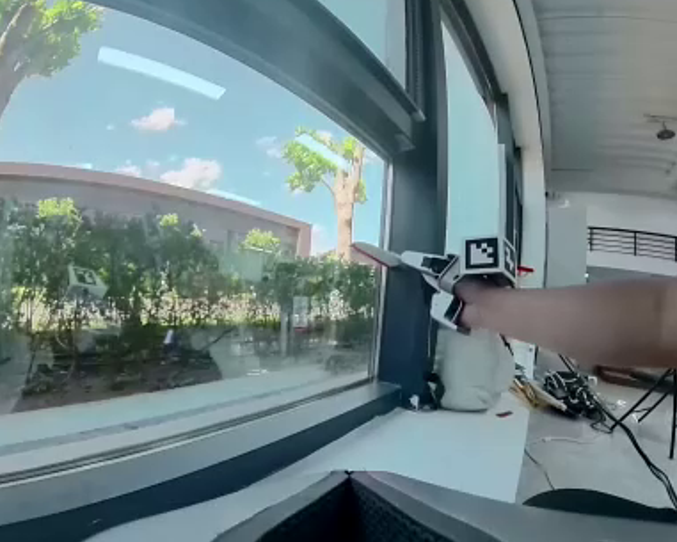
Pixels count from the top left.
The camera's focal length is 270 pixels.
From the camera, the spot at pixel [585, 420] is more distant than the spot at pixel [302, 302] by 79.7 cm.
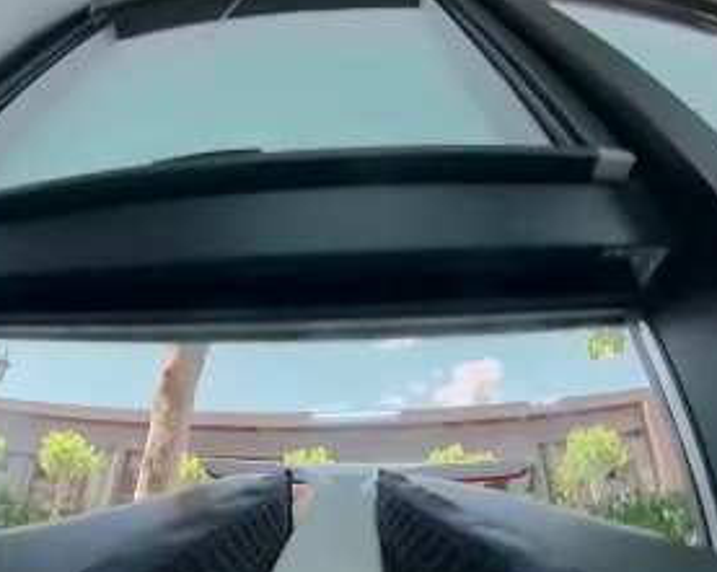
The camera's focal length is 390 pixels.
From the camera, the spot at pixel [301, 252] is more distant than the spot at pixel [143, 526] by 17.0 cm.
